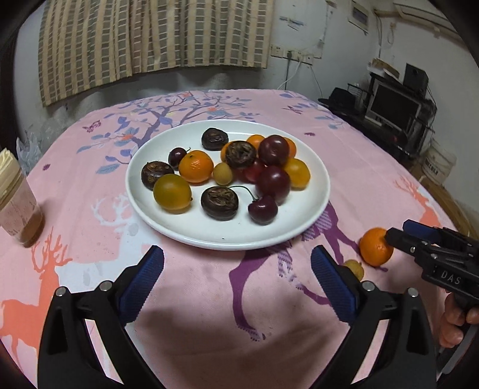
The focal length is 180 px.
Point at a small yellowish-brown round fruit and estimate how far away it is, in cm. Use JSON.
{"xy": [221, 172], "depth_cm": 21.4}
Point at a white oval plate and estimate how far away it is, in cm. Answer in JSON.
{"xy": [192, 227], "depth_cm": 17.6}
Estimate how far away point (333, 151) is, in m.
0.333
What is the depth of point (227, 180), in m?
0.218
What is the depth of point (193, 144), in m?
0.290
